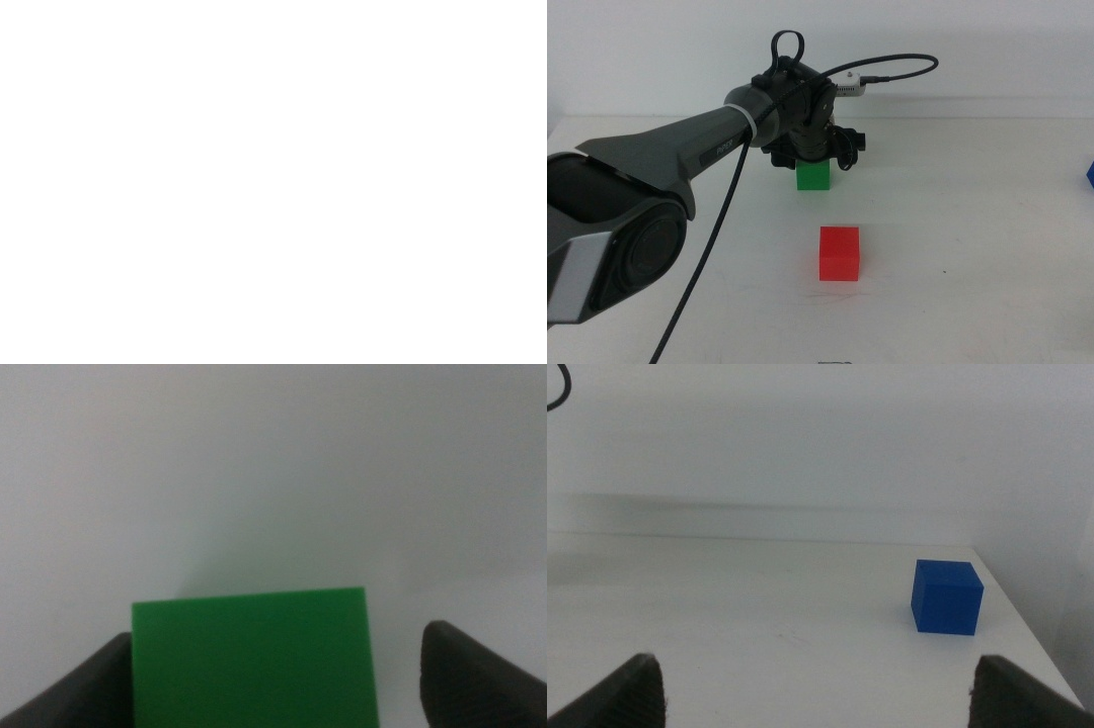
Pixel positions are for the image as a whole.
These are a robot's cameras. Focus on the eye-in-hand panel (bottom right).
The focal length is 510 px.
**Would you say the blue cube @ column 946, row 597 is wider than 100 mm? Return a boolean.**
false

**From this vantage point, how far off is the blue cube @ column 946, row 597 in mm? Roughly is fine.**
465 mm

